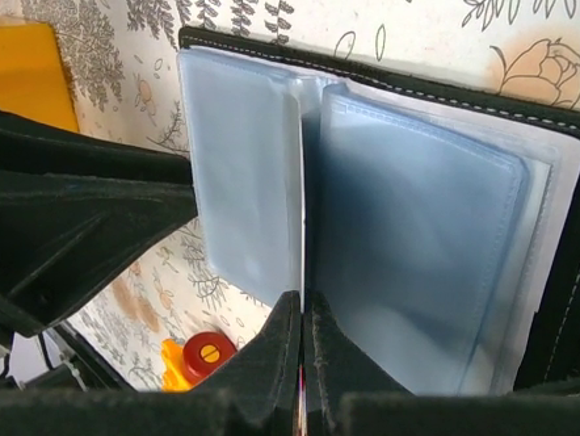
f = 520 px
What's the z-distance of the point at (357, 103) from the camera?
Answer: about 13.4 cm
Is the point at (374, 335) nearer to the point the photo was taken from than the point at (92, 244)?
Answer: yes
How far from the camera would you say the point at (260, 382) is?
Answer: about 8.1 cm
